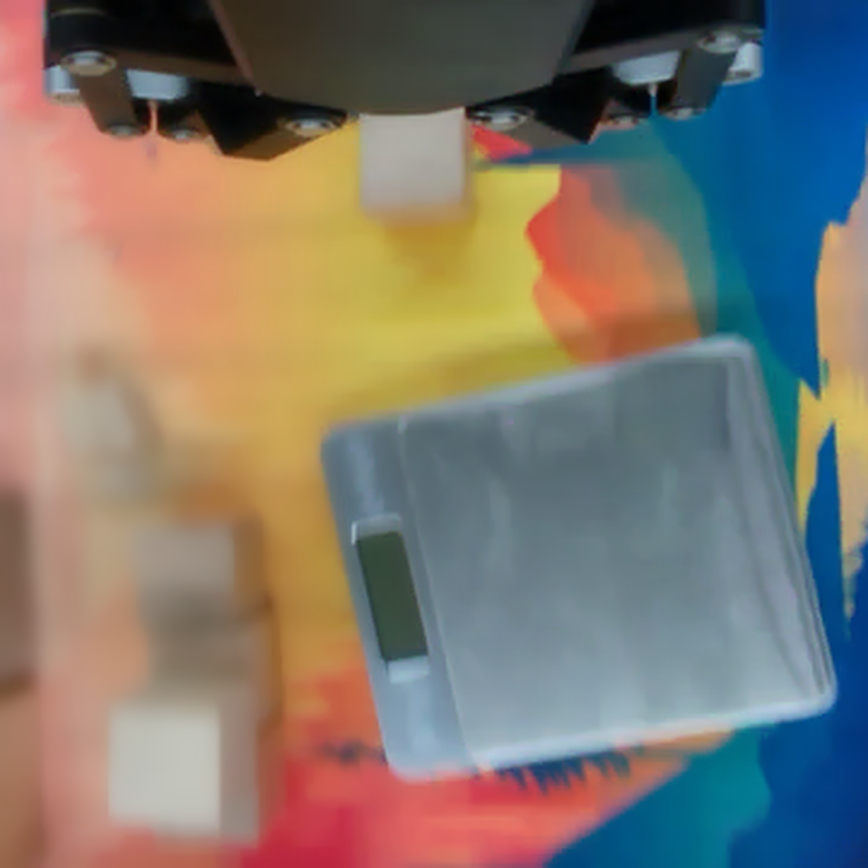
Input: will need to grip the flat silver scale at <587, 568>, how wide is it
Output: 0.126 metres
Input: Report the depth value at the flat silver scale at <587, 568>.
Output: 0.306 metres
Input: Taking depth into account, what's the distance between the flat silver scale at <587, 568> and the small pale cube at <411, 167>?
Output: 0.121 metres
